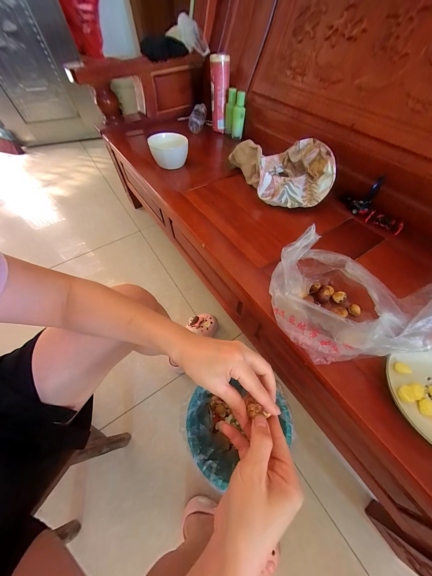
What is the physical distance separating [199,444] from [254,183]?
2.464 ft

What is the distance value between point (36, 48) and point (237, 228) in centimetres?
153.5

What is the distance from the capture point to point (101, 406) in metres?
0.66

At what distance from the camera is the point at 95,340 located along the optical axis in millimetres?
324

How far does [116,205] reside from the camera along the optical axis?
129.7 centimetres

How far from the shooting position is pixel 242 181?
0.69m

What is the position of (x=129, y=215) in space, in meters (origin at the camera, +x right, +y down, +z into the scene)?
(-0.569, -0.477, 1.290)

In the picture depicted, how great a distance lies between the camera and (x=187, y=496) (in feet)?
1.77

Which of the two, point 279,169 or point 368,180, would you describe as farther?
point 279,169

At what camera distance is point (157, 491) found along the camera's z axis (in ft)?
1.83

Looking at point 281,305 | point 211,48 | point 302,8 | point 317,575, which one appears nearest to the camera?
point 281,305

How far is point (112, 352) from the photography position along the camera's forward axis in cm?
34.6

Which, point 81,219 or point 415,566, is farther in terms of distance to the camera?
point 81,219

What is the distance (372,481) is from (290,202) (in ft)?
2.33

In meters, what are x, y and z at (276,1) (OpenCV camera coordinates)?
(0.208, -0.978, 0.674)

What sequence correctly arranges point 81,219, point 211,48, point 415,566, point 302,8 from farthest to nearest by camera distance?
point 81,219 → point 211,48 → point 302,8 → point 415,566

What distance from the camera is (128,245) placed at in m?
1.06

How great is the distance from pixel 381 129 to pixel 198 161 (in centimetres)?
56.4

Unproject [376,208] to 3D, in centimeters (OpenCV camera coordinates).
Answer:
(47.6, -23.7, 58.3)

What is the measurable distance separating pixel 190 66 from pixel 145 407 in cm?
138.9

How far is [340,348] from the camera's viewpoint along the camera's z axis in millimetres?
274

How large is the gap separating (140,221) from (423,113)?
4.106 feet
